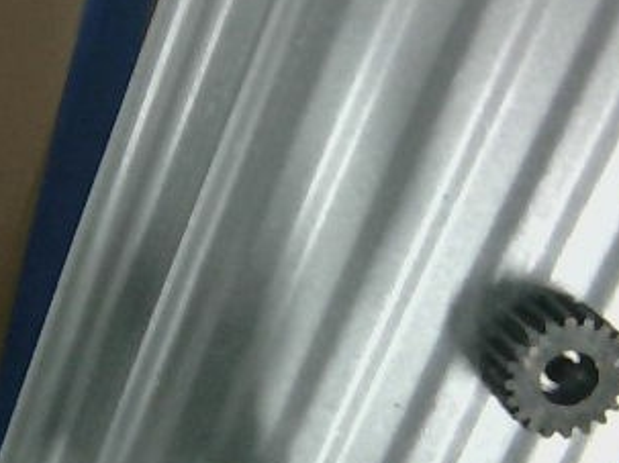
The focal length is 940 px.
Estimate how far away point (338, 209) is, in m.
0.15
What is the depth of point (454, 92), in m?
0.15
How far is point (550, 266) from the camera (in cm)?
15.4
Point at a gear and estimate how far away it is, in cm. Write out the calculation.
Location: (556, 366)
Edges: (496, 313), (609, 411)
Size in the image = √((609 − 496)² + (411 − 313)²) = 150 px
Real size ≈ 2.3 cm
Distance = focal length × real size / size in the image = 940 × 2.3 / 150 = 14.4 cm
